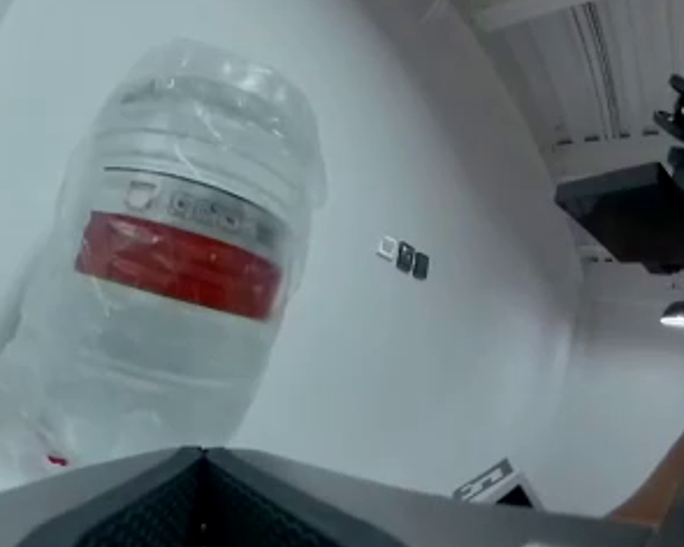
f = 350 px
Of the spot at pixel (307, 314) and the spot at pixel (365, 212), the one sitting further away is the spot at pixel (365, 212).
In camera coordinates, the spot at pixel (499, 205) has a depth of 225.8 cm.
The z-distance from the camera to the spot at pixel (96, 434) is 23.1 cm.
